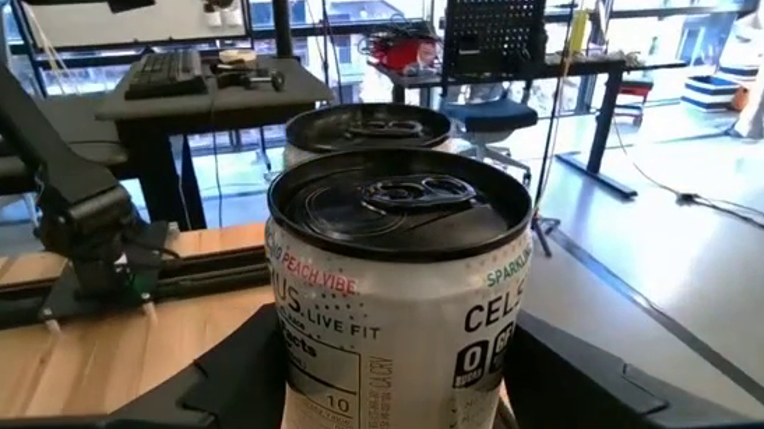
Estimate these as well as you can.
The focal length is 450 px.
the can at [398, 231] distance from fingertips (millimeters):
33
